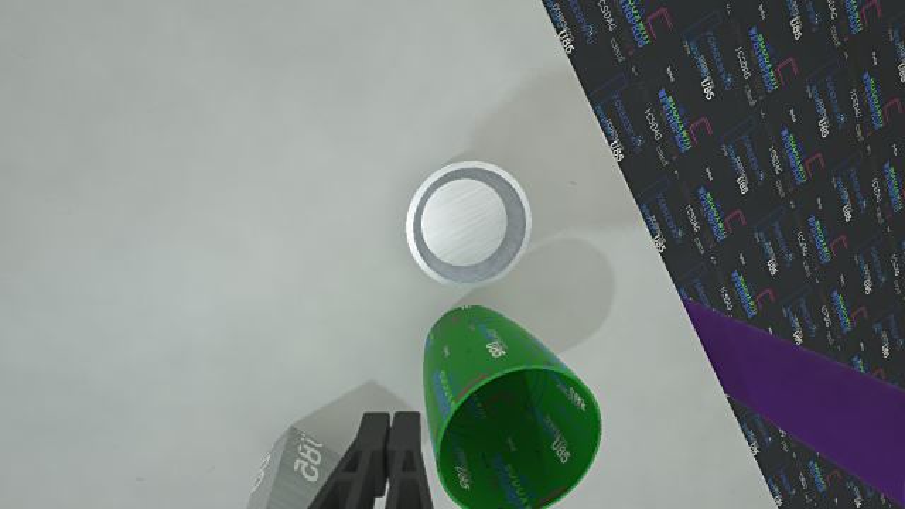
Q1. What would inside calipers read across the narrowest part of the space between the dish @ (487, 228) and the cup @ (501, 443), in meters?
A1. 0.012 m

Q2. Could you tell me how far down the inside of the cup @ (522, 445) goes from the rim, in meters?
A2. 0.078 m

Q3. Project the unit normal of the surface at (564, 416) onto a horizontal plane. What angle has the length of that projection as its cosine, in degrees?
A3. 2°

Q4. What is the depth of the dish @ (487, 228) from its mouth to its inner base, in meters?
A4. 0.012 m

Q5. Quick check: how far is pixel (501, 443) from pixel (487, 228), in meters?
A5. 0.105 m

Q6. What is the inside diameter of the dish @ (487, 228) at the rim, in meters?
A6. 0.056 m

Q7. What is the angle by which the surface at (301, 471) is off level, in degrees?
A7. 90°

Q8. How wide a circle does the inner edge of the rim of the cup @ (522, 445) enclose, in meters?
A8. 0.062 m

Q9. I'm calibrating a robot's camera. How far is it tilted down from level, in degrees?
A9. 73°

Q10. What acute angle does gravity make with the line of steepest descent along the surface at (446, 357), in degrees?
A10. 3°

